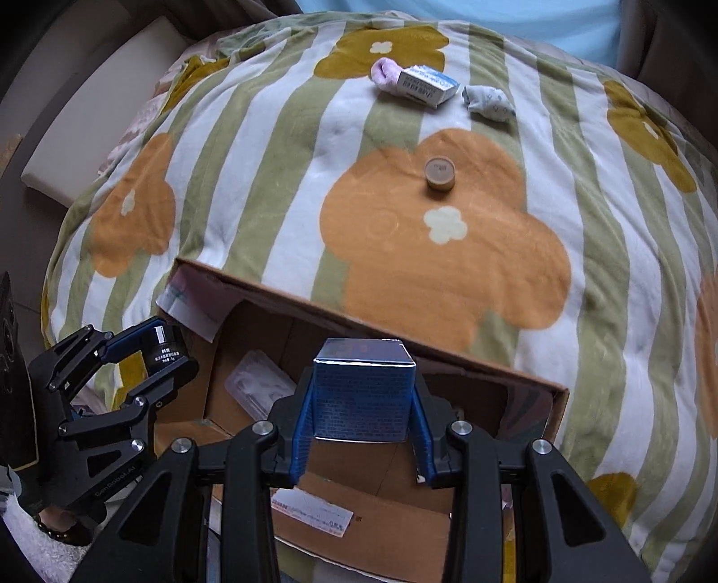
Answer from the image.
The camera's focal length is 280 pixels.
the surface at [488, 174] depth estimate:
268 millimeters
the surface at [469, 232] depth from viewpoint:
252 millimeters
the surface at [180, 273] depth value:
207 millimeters
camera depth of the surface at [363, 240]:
277 millimeters
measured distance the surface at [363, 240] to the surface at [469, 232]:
108 millimeters
